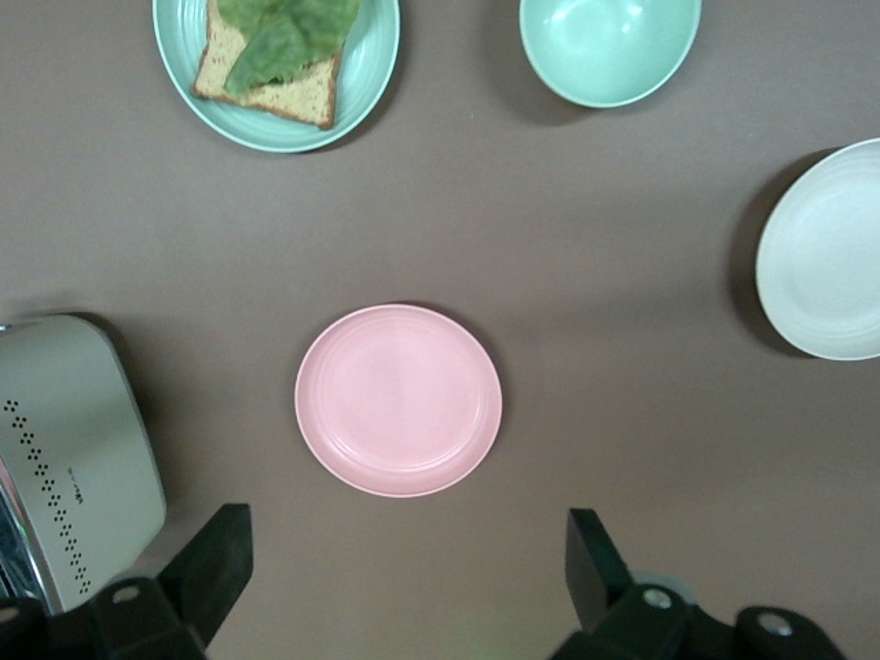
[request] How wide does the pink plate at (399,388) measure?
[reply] 7.8 inches.
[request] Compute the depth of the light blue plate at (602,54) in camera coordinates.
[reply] 17.5 inches.
